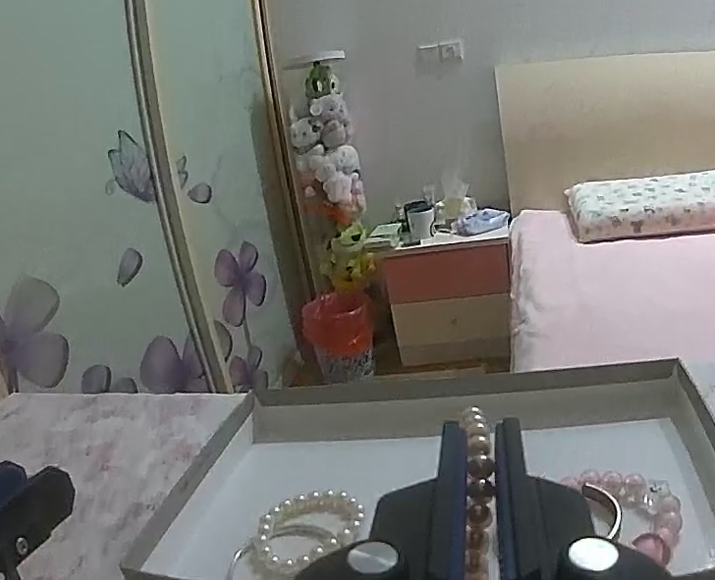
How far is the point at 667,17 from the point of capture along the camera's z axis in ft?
6.291

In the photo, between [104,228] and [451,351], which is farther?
[451,351]

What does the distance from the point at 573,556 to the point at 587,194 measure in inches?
80.57

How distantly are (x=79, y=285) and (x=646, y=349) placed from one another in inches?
49.57

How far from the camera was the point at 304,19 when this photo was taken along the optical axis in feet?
7.485

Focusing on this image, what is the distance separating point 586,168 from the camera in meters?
2.103

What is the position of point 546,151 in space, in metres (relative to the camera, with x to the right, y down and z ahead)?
(0.692, -0.521, 2.131)

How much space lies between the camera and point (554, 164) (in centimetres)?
213.4

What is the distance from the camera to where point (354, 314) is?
215.9cm

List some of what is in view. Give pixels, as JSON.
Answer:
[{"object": "pinkish pearl strand", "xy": [480, 487]}]

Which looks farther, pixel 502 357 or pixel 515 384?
pixel 502 357

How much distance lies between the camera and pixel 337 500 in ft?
1.184

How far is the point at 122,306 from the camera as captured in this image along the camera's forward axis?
1.472m

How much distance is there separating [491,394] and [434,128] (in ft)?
6.586

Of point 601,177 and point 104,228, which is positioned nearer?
point 104,228

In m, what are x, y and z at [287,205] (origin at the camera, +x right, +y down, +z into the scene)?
(-0.293, -0.342, 2.454)

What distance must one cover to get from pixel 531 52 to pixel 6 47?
180.4 centimetres

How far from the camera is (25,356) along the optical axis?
1.120 metres
